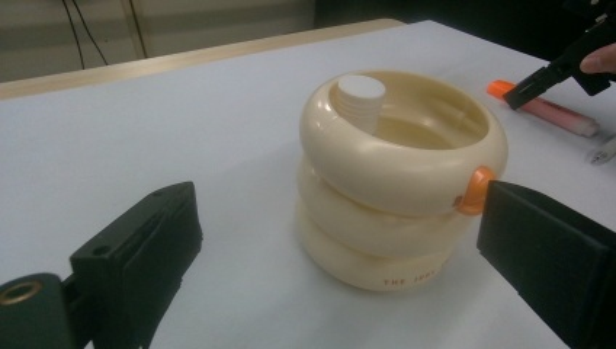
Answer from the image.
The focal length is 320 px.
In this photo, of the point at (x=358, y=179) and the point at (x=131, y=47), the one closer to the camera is the point at (x=358, y=179).
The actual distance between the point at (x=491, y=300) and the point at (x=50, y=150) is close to thirty-five centimetres.
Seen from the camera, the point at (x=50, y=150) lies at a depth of twenty-six centimetres.
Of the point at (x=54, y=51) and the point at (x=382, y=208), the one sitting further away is the point at (x=54, y=51).
